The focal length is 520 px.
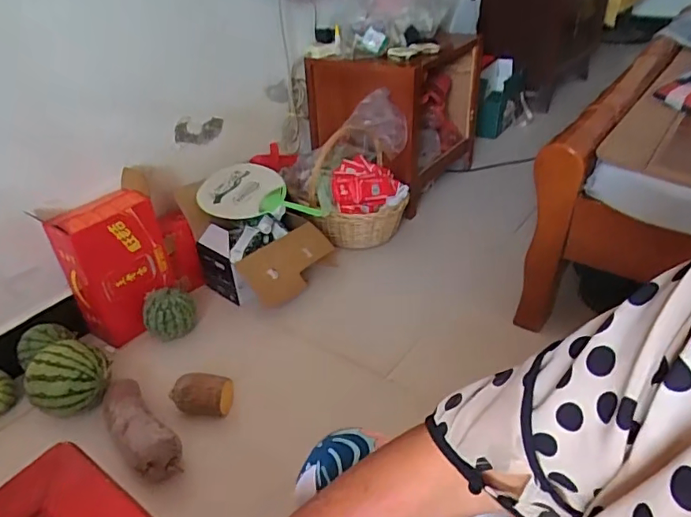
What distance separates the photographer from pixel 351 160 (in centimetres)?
172.2

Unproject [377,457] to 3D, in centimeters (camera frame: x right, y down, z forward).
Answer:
(2.4, 14.7, 38.2)

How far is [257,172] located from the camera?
1.612 m

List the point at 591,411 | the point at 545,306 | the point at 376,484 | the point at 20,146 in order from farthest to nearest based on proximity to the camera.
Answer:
the point at 20,146 > the point at 545,306 > the point at 376,484 > the point at 591,411

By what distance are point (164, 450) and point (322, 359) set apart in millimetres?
374

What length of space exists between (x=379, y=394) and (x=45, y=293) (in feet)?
2.802

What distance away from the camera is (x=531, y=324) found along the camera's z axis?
51.03 inches

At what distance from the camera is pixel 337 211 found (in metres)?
1.559

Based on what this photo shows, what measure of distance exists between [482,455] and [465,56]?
6.603ft

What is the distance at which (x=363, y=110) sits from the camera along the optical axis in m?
1.609

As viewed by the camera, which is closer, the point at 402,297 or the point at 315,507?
the point at 315,507

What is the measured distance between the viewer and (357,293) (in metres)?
1.564

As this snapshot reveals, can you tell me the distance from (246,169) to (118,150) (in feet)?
1.207

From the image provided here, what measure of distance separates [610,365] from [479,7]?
8.040ft

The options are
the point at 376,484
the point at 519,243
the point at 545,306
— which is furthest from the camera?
the point at 519,243

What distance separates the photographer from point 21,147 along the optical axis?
56.66 inches

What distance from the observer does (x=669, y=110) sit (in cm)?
133.9

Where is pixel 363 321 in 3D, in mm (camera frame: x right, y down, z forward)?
(53, 187, 1544)

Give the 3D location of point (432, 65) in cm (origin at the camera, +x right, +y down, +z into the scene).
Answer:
(30.5, -67.5, 180.6)

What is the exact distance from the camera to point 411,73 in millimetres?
1745

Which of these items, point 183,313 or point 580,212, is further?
point 183,313

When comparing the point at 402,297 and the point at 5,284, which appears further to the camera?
the point at 402,297

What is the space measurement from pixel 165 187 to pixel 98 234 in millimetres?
262
